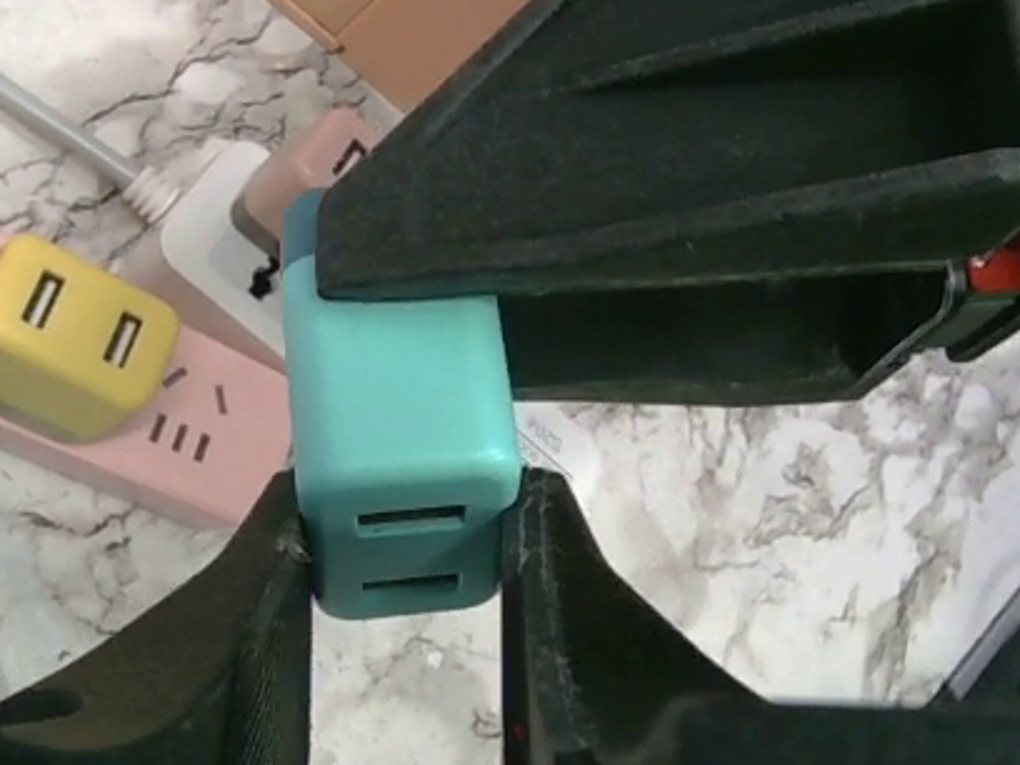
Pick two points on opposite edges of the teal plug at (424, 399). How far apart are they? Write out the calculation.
Real size ~ 2.5 cm
Endpoints: (291, 409), (511, 393)
Size in the image = sqrt((511 - 291)**2 + (409 - 393)**2) = 221 px
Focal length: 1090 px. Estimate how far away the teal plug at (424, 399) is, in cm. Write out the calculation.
Depth = focal length * real size / size in the image = 1090 * 2.5 / 221 = 12.3 cm
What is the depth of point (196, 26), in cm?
34.2
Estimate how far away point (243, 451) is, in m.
0.287
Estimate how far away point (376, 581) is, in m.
0.135
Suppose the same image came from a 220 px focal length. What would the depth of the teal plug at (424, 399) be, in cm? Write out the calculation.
Depth = focal length * real size / size in the image = 220 * 2.5 / 221 = 2.5 cm
